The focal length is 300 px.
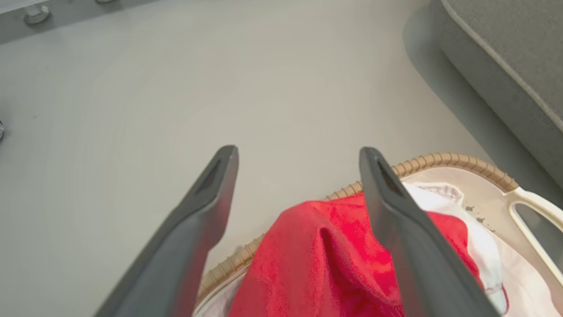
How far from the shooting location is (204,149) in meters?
0.382

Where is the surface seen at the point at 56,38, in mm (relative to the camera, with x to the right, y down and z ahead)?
(-329, -176, 429)

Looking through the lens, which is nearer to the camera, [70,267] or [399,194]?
[399,194]

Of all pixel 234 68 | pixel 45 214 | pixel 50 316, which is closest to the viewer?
pixel 50 316

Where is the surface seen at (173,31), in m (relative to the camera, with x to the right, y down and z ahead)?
(-0.164, -0.195, 0.450)

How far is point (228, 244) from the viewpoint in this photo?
0.337 meters

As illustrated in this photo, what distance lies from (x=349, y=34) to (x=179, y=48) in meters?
0.266

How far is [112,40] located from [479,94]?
1.749ft

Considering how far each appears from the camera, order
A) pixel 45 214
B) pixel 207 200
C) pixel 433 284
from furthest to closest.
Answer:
pixel 45 214 → pixel 207 200 → pixel 433 284

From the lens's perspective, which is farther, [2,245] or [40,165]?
[40,165]

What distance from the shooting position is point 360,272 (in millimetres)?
140

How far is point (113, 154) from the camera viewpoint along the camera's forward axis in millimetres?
371

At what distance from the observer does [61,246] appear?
0.329 meters

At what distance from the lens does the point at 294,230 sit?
0.516ft

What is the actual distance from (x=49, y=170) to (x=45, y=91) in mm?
118

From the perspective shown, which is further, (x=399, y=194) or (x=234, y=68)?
(x=234, y=68)

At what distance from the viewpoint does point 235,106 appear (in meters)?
0.409

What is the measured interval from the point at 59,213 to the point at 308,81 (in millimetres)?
350

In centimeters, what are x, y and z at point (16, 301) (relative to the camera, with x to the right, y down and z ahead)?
(-26.7, 14.5, 30.7)

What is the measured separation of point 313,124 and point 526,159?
307 millimetres

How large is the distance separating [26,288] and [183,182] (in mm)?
186

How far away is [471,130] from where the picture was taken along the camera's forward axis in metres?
0.423

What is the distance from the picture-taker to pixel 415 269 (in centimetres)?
6.5
